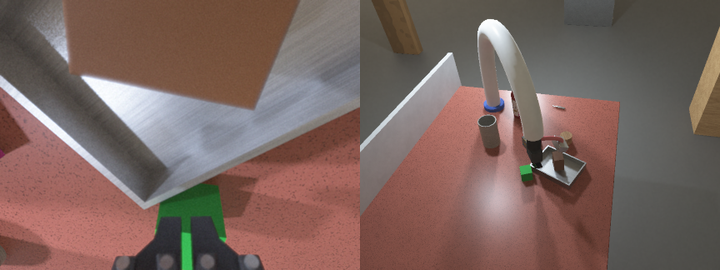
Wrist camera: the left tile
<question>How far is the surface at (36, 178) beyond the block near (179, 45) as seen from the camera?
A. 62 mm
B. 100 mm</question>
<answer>B.</answer>
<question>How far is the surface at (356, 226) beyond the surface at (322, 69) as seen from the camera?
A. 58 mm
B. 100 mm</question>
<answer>A.</answer>
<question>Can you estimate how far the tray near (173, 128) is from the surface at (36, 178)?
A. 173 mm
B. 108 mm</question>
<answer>B.</answer>
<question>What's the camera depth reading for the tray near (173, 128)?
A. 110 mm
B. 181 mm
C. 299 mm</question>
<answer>A.</answer>
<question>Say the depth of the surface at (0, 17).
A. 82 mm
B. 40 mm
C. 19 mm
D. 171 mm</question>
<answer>A.</answer>
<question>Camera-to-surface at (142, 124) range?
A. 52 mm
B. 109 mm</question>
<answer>B.</answer>
